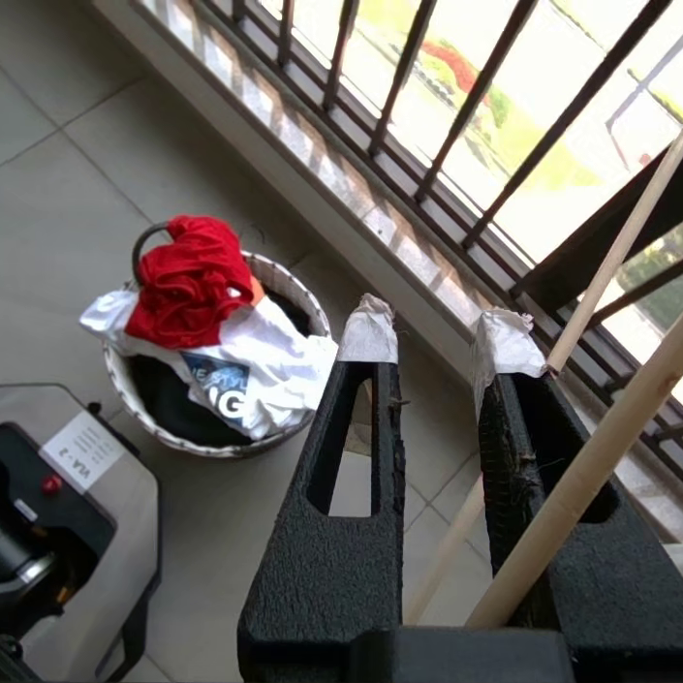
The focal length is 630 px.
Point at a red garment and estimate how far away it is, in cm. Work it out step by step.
Location: (192, 269)
Edge pixels: (181, 348), (209, 217)
Apparent span = √((209 - 181)² + (348 - 217)²) = 134 px
Real span ≈ 22.2 cm
Depth = focal length × real span / apparent span = 630 × 22.2 / 134 = 104.4 cm
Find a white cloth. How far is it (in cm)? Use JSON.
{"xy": [257, 376], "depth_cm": 103.8}
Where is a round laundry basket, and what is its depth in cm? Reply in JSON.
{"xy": [278, 282], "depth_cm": 113.1}
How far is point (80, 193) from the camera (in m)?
1.425
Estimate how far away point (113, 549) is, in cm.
101.0
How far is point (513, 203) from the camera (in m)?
1.108
